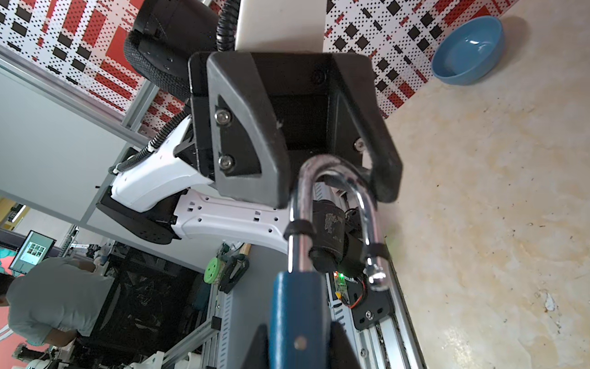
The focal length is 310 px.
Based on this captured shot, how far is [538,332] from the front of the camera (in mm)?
324

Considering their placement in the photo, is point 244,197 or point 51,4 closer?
point 244,197

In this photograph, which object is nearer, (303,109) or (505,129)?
(303,109)

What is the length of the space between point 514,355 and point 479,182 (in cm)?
20.5

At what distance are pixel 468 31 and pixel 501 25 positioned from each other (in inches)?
2.66

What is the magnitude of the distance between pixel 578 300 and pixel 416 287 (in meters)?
0.178

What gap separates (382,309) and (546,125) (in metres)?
0.323

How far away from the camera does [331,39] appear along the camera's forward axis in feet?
1.983

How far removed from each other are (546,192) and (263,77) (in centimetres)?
39.0

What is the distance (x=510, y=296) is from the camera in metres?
0.355

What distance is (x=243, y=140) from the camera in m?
0.147

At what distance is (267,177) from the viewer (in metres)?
0.107

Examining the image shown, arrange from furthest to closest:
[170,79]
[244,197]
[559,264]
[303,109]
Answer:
[559,264] → [170,79] → [303,109] → [244,197]

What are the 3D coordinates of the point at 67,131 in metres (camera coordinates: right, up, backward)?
(-0.522, 0.115, -0.695)

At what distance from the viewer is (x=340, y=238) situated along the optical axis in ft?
1.444

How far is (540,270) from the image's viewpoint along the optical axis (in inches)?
13.52

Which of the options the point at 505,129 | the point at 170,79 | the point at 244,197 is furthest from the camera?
the point at 505,129

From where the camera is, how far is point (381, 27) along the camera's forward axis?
23.43 inches

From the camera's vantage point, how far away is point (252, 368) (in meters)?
0.076

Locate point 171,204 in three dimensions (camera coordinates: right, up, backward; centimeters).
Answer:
(-17.8, -2.6, -44.7)

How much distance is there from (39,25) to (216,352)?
0.752 metres

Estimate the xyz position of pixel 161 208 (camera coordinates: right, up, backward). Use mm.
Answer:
(-189, -31, -436)

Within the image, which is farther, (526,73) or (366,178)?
(526,73)
